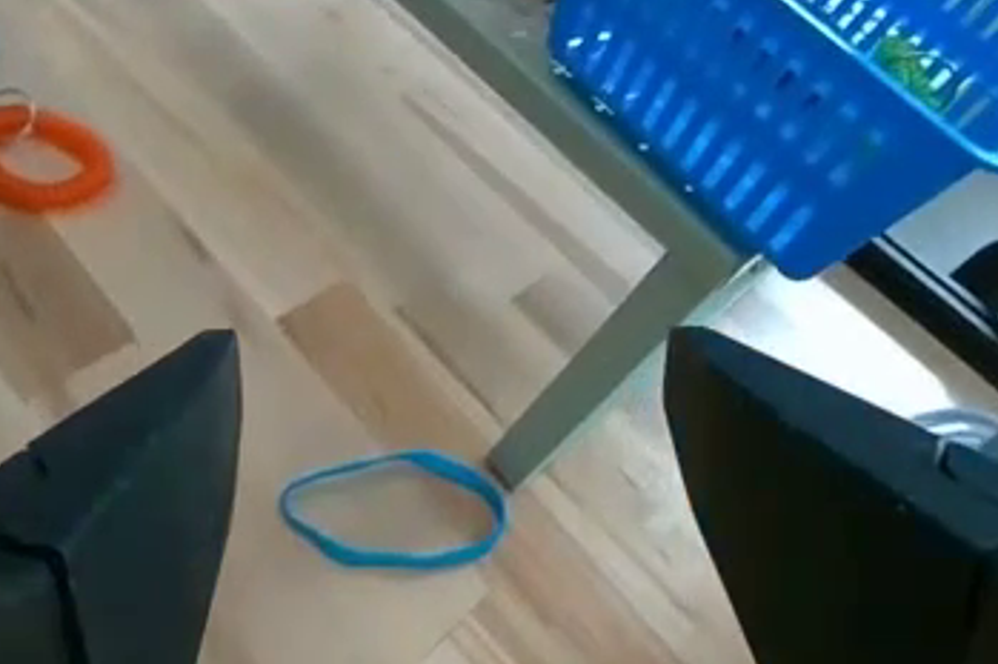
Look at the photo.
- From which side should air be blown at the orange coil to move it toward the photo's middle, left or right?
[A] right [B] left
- [B]
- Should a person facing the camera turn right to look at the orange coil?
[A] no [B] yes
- [B]
